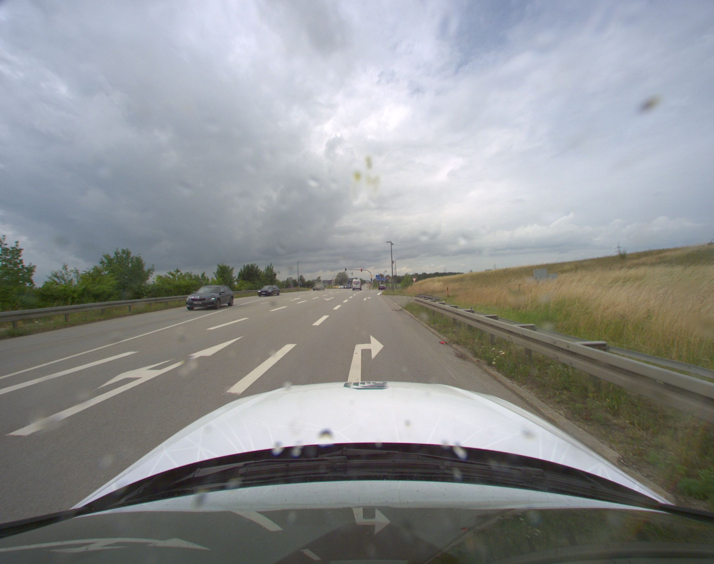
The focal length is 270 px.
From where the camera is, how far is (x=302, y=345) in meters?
6.84

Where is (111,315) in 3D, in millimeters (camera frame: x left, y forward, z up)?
(12667, 13501, -1730)

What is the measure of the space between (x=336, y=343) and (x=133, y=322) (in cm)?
1085

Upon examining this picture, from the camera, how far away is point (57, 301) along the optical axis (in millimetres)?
15863

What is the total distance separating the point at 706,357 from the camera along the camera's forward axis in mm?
3941

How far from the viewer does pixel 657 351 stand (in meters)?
4.32

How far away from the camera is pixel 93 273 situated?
20135mm

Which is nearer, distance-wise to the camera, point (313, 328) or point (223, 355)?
point (223, 355)

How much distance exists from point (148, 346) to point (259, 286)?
46.3m

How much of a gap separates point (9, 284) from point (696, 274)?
117 ft

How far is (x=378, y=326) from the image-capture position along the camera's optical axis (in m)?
9.74

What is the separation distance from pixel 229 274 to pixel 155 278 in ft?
45.1

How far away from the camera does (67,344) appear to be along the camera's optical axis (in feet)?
24.4

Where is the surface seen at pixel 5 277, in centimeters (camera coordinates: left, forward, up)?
(1899, 1423, 16)

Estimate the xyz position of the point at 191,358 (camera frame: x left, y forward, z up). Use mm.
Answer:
(3686, 5772, -1659)

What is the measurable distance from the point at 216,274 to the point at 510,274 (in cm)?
4325

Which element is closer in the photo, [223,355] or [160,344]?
[223,355]

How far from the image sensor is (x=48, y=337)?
8720mm

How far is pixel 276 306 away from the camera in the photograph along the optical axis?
20090 millimetres

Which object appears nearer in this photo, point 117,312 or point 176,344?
point 176,344

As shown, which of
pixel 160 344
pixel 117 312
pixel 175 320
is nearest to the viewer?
pixel 160 344

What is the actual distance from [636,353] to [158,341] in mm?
10812

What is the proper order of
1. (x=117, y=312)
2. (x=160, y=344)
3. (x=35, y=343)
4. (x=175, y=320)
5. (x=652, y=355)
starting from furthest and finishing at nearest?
(x=117, y=312), (x=175, y=320), (x=35, y=343), (x=160, y=344), (x=652, y=355)
